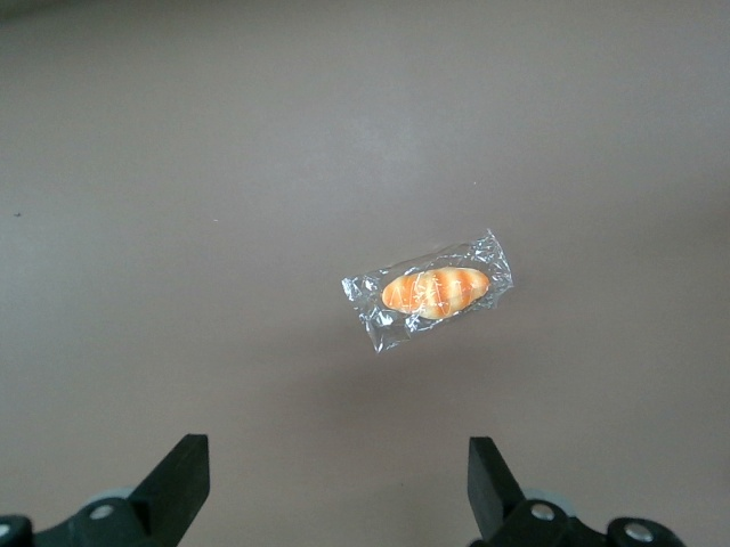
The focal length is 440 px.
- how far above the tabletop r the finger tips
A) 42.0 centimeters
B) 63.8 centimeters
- A) 42.0 centimeters
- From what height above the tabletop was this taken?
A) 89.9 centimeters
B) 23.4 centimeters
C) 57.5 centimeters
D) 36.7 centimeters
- C) 57.5 centimeters
